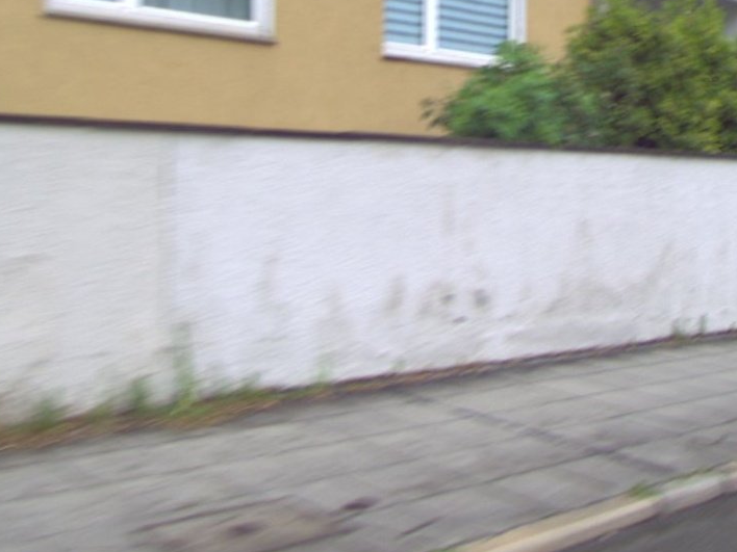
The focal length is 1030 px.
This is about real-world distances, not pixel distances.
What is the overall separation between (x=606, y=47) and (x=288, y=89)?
3.29 meters

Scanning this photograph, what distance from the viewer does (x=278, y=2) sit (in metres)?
10.6

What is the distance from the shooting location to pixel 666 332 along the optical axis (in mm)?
9894

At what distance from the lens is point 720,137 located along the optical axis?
1113 centimetres

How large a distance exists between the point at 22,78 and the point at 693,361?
626 cm

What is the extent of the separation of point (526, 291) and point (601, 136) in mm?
2198

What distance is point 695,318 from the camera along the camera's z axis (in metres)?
10.1

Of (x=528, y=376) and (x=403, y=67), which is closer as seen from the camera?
(x=528, y=376)

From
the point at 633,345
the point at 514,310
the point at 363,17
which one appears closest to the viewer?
the point at 514,310

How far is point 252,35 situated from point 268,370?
15.3ft

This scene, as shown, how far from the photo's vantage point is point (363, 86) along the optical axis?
37.4 ft

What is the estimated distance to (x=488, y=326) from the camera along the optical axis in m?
8.32

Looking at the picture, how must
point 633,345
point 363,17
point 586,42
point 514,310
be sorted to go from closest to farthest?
point 514,310 → point 633,345 → point 586,42 → point 363,17

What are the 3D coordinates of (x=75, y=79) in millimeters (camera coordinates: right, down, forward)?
(-2608, -1697, 9296)

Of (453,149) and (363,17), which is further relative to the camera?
(363,17)

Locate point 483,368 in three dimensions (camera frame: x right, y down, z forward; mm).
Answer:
(917, 705, 8207)

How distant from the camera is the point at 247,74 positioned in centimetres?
1045

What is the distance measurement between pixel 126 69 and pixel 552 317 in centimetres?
447

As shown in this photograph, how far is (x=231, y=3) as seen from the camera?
10893 millimetres

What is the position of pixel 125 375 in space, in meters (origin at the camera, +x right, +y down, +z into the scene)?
(-1.43, 0.57, 6.27)

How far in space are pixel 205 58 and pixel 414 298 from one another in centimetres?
379

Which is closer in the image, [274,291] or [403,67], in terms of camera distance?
[274,291]

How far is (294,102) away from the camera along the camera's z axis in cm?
1083
